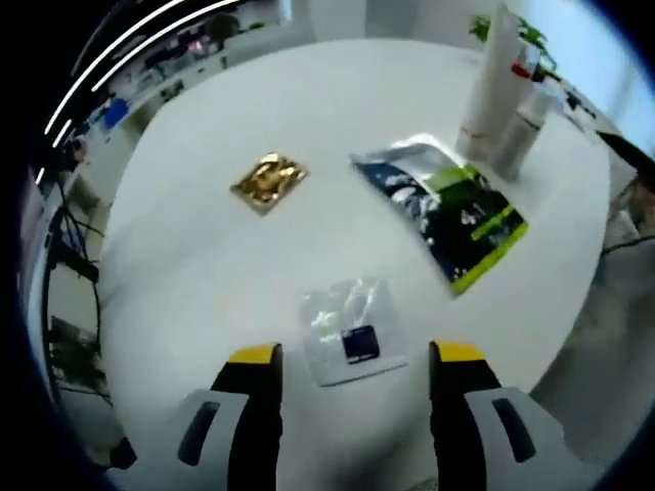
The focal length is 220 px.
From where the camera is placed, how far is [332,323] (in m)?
0.137

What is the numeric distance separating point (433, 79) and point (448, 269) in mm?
459

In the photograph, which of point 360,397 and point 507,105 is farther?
point 507,105

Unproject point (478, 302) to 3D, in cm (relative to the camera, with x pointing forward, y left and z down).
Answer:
(13.9, -9.7, 3.8)

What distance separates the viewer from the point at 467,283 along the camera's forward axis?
0.143 meters

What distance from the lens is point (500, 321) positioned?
0.428ft

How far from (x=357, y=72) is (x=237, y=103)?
25.8cm

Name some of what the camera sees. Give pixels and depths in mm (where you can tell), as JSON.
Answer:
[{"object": "tall white tube", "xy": [489, 82]}, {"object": "table", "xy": [205, 225], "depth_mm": 177}, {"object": "green-and-black pouch", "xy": [450, 213], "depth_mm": 169}, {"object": "gold sachet", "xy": [268, 181], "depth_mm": 195}, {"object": "small clear sachet", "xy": [350, 330]}]

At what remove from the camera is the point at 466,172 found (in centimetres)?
19.3

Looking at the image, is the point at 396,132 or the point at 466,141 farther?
the point at 396,132

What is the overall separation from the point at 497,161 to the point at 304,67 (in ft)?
1.653

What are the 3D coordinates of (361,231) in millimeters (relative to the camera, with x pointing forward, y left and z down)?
(167, -10, -15)

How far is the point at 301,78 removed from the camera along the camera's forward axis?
343 millimetres

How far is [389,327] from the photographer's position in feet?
0.442

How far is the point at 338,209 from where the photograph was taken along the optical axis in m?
0.177

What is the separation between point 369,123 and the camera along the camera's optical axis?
0.238 metres

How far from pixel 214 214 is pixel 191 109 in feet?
1.438

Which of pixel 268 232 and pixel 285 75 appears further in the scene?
pixel 285 75
